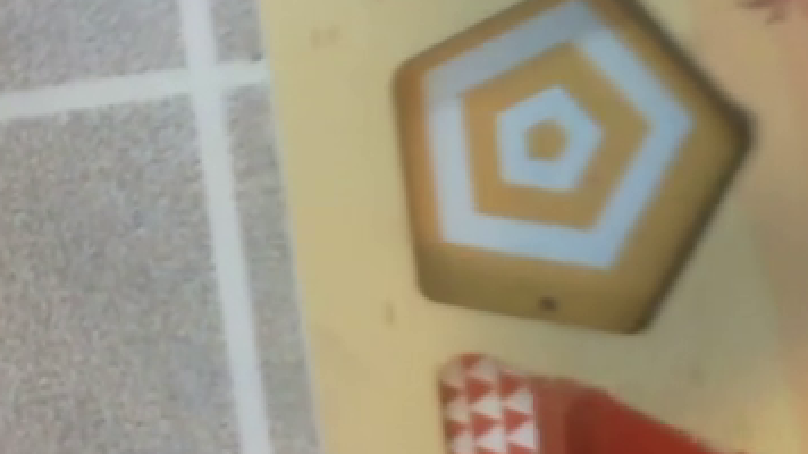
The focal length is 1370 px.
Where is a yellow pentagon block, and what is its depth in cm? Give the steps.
Pixel: (570, 155)
Edge pixels: (407, 176), (748, 135)
Apparent span = √((748 - 407)² + (176 - 135)²) = 343 px
True span ≈ 3.6 cm
Distance = focal length · true span / apparent span = 1370 · 3.6 / 343 = 14.4 cm
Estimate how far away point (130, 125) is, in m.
0.148
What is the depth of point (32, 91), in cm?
14.7
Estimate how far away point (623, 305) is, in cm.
14.8
